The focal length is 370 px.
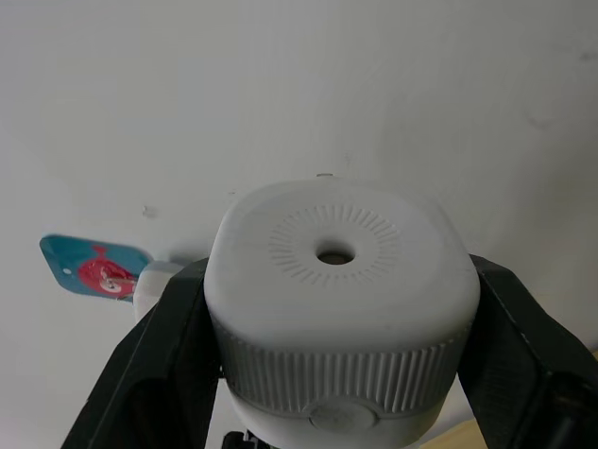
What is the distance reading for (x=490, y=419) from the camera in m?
0.070

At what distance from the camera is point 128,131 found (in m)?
0.187

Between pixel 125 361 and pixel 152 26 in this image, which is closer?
pixel 125 361

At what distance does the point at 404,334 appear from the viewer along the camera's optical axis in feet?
0.206

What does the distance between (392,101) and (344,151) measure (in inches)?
1.33

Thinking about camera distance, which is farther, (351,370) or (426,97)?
(426,97)

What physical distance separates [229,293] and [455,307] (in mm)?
41

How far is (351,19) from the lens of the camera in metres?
0.142

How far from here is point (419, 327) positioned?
63 mm

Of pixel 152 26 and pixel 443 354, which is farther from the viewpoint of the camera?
pixel 152 26

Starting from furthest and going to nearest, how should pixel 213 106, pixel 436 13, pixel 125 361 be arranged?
1. pixel 213 106
2. pixel 436 13
3. pixel 125 361

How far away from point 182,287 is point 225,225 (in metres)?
0.016

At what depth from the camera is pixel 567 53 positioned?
14.3 centimetres

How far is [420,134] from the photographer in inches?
6.86

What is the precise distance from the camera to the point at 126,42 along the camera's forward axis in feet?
0.509

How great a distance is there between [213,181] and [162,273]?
0.078 metres

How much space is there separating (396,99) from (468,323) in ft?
0.395

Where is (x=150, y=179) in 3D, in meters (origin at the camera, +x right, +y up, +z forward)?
(-0.084, 0.026, 0.210)

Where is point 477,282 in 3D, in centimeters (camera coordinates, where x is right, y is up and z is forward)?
(3.5, -1.1, 7.2)

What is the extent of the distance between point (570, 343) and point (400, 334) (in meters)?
0.028

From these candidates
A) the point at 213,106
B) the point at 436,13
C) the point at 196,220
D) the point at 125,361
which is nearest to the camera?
the point at 125,361

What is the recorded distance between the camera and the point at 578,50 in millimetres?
142

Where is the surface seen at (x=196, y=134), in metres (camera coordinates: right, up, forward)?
(-0.052, 0.045, 0.186)
